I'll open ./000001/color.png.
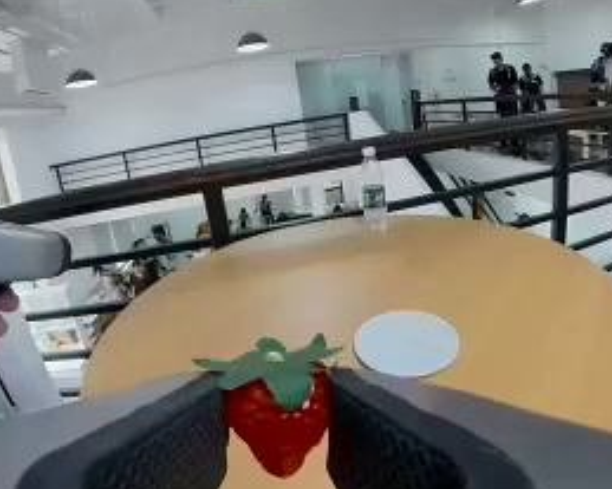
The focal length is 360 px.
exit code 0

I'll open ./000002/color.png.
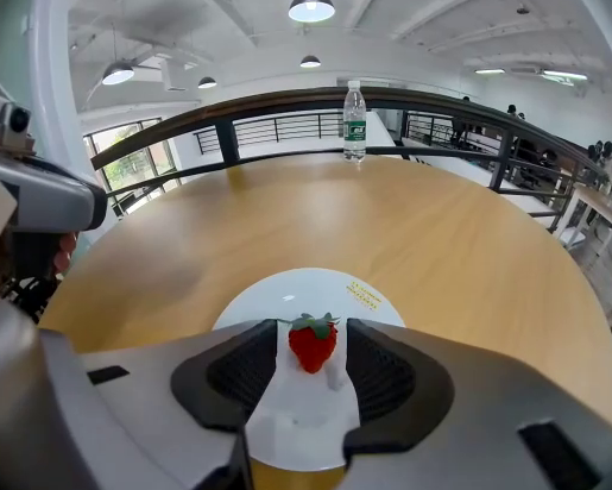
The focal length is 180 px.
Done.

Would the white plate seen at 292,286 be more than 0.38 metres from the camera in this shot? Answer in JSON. {"value": false}
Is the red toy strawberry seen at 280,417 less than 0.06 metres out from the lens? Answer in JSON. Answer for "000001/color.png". {"value": false}
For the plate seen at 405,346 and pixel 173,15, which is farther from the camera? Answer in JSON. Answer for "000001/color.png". {"value": "pixel 173,15"}
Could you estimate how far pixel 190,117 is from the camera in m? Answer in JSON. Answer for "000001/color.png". {"value_m": 5.759}
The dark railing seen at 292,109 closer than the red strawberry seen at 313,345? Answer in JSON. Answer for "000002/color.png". {"value": false}
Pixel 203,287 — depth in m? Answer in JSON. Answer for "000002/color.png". {"value_m": 0.187}
